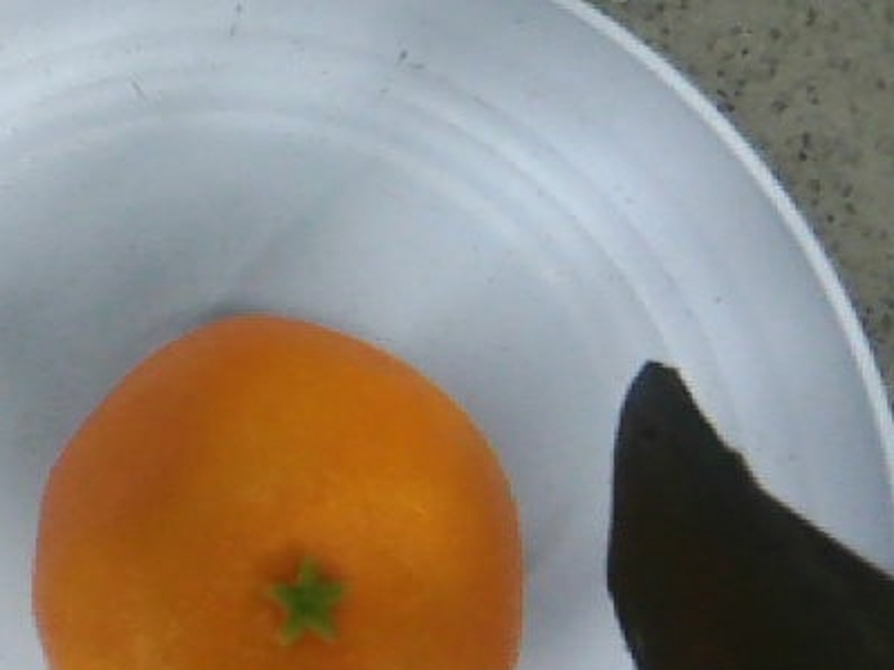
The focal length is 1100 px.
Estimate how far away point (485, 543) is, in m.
0.152
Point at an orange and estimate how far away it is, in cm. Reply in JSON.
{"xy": [283, 563], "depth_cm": 14.2}
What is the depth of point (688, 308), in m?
0.201
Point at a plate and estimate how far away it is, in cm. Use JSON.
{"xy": [104, 126], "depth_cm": 20.8}
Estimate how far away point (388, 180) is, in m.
0.212
